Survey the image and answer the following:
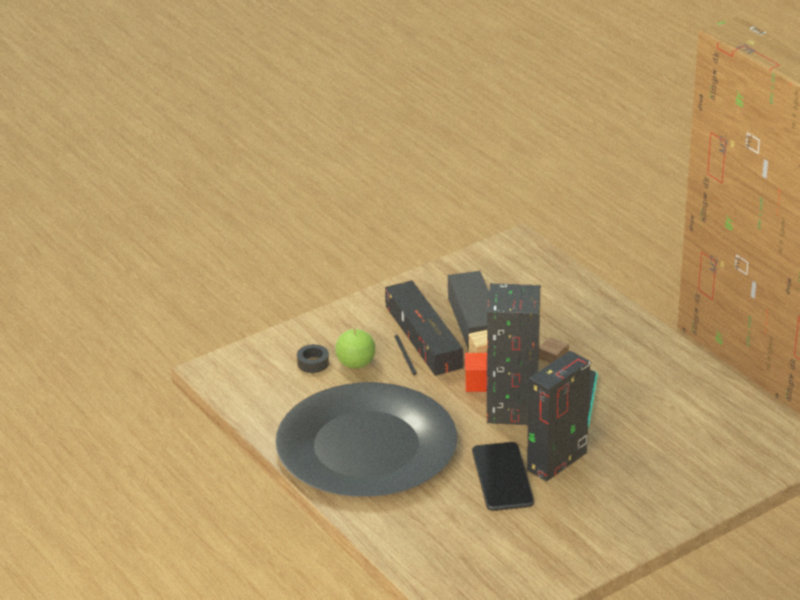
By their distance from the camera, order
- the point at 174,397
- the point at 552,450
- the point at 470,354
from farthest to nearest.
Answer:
1. the point at 174,397
2. the point at 470,354
3. the point at 552,450

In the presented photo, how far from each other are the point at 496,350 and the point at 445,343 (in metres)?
0.19

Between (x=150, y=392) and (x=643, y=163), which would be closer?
(x=150, y=392)

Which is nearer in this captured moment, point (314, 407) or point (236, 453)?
point (314, 407)

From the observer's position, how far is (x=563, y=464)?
9.818 ft

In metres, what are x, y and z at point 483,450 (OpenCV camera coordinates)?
(0.122, 0.220, 3.027)

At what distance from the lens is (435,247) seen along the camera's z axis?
16.248 feet

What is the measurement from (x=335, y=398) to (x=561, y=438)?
37.2cm

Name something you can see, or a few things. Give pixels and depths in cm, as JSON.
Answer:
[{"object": "box", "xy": [424, 328], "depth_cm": 322.3}, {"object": "block", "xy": [469, 302], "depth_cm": 326.8}]

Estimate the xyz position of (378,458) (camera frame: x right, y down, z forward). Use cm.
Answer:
(-3.1, 23.1, 302.3)

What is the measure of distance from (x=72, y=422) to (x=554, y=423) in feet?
5.78

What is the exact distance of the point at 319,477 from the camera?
2979 mm

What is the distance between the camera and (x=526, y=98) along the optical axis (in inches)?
217.67

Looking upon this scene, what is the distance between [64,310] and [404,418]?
6.067ft

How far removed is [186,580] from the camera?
401.9cm

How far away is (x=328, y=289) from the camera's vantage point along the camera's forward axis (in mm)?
4817

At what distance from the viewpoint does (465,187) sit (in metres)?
5.17

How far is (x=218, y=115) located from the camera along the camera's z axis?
5.49 metres
